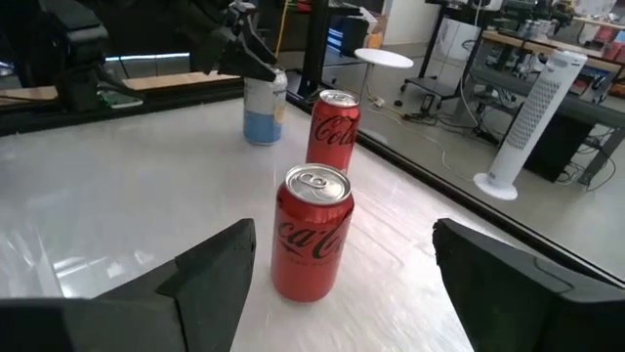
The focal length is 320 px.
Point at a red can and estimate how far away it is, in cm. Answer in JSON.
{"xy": [315, 199], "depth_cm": 24.5}
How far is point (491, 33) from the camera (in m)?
2.84
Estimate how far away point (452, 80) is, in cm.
388.5
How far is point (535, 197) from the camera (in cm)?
228.0
